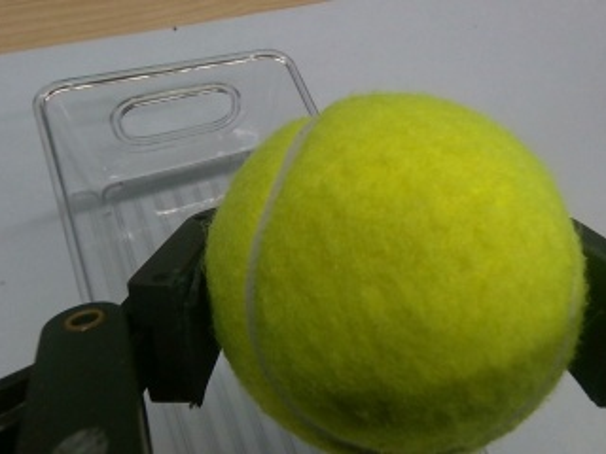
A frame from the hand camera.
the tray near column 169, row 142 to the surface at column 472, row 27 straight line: 256 millimetres.
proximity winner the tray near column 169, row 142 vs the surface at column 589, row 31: The tray near column 169, row 142.
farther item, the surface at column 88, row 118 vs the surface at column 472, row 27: The surface at column 472, row 27.
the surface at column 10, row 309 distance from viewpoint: 200 millimetres.
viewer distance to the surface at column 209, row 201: 236 millimetres.
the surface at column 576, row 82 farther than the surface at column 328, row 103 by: 45 millimetres.
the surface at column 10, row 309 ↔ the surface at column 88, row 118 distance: 102 millimetres.
